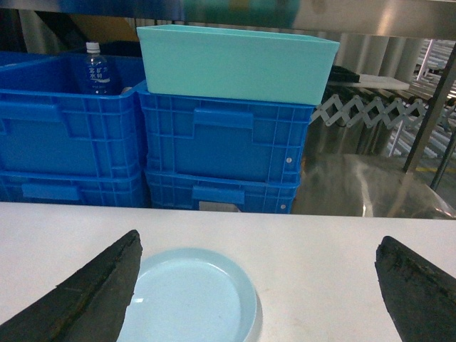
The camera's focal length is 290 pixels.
delta to the blue tray at (192, 299) (gripper frame) - Left 6.4 centimeters, down 25.8 centimeters, forward 16.6 centimeters.
